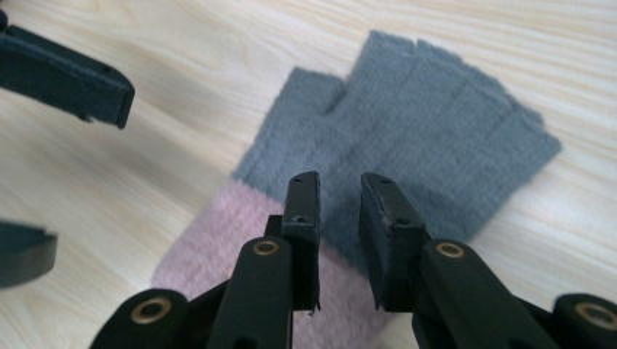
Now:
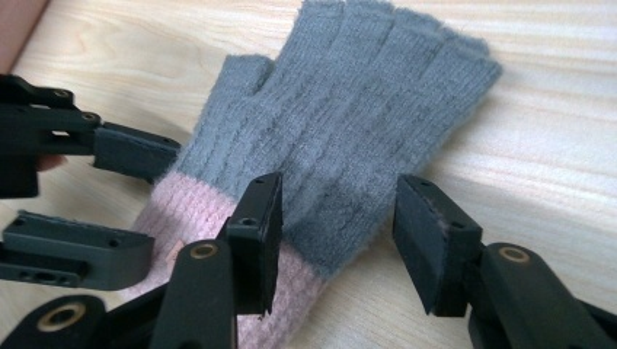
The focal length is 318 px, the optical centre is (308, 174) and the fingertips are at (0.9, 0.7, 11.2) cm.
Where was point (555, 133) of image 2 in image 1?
[588, 209]
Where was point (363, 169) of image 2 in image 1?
[435, 216]
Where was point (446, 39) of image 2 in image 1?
[512, 108]
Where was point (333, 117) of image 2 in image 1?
[406, 159]
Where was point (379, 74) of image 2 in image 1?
[449, 127]
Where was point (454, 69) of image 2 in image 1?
[520, 137]
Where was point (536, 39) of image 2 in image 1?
[579, 122]
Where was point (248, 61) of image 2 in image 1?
[321, 79]
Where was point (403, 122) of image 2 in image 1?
[472, 178]
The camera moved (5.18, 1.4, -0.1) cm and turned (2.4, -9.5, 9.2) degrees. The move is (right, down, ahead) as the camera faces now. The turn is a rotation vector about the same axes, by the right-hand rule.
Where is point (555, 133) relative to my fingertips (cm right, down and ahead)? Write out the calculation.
In image 1: (588, 209)
Lens distortion: small
Without the rotation = (588, 209) rotated by (-2.4, 9.5, -9.2) degrees = (704, 172)
Shift in x = 704 - 555 = 149 px
Pixels from centre = 704 - 308 = 396 px
Depth = (focal length * move right - pixels from centre * move ahead) / shift = (318 * 5.18 - 396 * (-0.1)) / 149 = (1647.24 - (-39.6)) / 149 = 1686.84 / 149 = 11.3 cm
Right of the camera = (x - centre x) * depth / focal length = (555 - 308) * 11.3 / 318 = 8.8 cm
Down from the camera = (y - centre y) * depth / focal length = (133 - 174) * 11.3 / 318 = -1.5 cm
Offset = (right, down, depth) - fingertips = (8.8, -1.5, 11.3) - (0.9, 0.7, 11.2) = (7.9, -2.2, 0.1) cm
Between the fingers? no
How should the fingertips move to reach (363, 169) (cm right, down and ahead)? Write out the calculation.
In image 1: (435, 216)
Lens distortion: small
Without the rotation = (435, 216) rotated by (-2.4, 9.5, -9.2) degrees = (509, 207)
Shift in x = 509 - 363 = 146 px
Pixels from centre = 509 - 308 = 201 px
Depth = (focal length * move right - pixels from centre * move ahead) / shift = (318 * 5.18 - 201 * (-0.1)) / 146 = (1647.24 - (-20.1)) / 146 = 1667.34 / 146 = 11.4 cm
Right of the camera = (x - centre x) * depth / focal length = (363 - 308) * 11.4 / 318 = 2.0 cm
Down from the camera = (y - centre y) * depth / focal length = (169 - 174) * 11.4 / 318 = -0.2 cm
Offset = (right, down, depth) - fingertips = (2.0, -0.2, 11.4) - (0.9, 0.7, 11.2) = (1.1, -0.9, 0.2) cm
Between the fingers? yes
